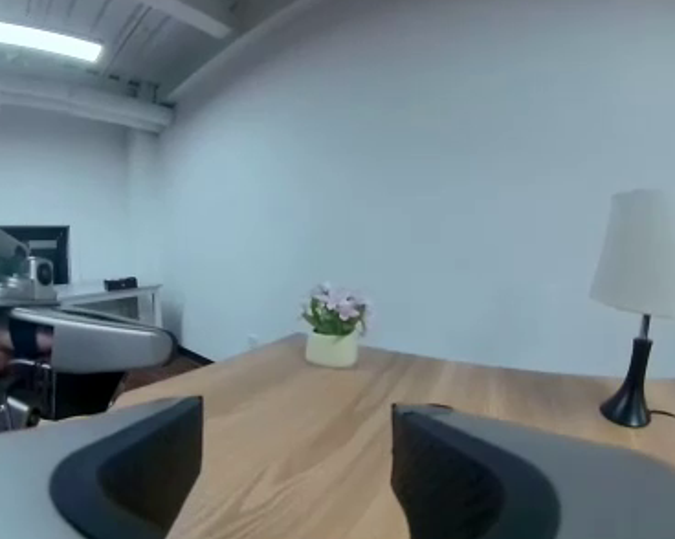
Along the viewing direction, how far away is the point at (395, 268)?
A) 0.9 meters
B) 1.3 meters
B
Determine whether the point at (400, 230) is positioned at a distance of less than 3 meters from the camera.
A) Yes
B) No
A
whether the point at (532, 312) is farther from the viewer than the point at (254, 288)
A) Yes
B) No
B
